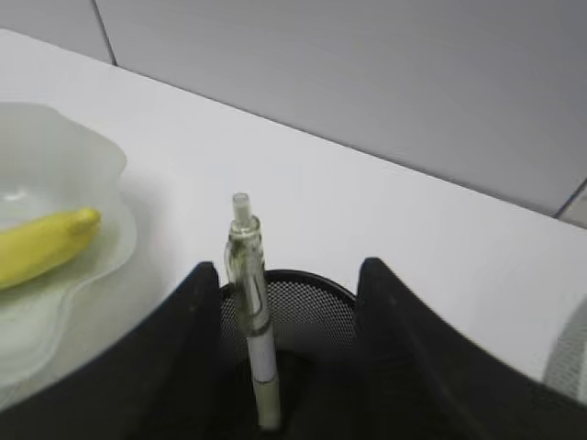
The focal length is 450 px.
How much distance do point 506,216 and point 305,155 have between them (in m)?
0.14

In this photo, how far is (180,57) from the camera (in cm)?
37.2

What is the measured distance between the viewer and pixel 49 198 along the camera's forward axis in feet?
0.97

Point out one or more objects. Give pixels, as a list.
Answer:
- pen [251, 302]

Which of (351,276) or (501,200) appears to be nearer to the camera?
(351,276)

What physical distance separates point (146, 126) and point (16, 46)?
0.16 m

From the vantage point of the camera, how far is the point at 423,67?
27.7cm

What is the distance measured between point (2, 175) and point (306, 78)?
0.706 ft

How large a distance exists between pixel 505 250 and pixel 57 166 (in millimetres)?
292

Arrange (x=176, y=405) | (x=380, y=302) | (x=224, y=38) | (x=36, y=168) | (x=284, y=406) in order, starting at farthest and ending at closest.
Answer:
(x=224, y=38) > (x=36, y=168) > (x=284, y=406) > (x=380, y=302) > (x=176, y=405)

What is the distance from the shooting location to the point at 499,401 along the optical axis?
0.06 metres

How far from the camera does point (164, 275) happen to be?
259 millimetres

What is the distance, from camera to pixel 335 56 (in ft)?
0.99

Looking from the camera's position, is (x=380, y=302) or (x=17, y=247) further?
(x=17, y=247)

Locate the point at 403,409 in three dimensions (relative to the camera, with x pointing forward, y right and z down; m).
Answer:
(0.084, 0.020, 0.038)

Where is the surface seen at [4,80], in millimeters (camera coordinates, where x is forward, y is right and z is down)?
(362, -232, -98)

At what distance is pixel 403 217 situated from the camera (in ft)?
0.94

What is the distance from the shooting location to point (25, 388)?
21.1 centimetres
